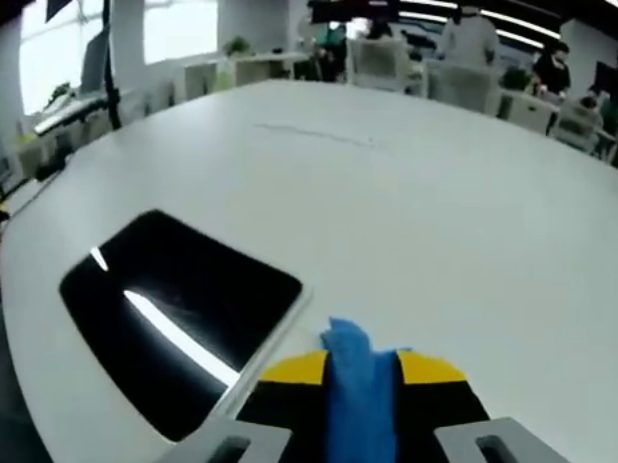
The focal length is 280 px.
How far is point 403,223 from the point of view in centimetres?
28.5

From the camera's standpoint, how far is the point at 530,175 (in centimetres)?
40.1

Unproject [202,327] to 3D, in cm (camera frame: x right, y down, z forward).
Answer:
(-7.7, 6.7, 18.3)

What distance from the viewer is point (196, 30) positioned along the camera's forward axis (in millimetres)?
3925

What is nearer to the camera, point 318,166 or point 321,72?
point 318,166

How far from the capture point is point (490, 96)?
118.4cm

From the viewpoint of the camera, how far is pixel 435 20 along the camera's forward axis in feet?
13.459

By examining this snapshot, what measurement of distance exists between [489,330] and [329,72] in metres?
4.222

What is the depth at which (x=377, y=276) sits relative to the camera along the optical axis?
0.228 metres

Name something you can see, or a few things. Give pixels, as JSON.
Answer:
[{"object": "flat dark rectangular mirror", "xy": [179, 308]}, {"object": "crumpled blue cleaning cloth", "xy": [361, 428]}]

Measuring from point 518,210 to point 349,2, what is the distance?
2993 millimetres

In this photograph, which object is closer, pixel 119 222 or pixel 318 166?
pixel 119 222

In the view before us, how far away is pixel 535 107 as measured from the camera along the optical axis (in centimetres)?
177.7

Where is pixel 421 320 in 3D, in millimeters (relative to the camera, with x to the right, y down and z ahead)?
(81, 67, 190)

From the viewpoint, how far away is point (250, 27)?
464.4 cm

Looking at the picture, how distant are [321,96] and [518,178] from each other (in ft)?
2.054

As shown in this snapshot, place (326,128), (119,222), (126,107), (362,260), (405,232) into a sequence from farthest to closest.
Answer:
(126,107), (326,128), (119,222), (405,232), (362,260)

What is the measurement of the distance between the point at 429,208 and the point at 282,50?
6.441 meters
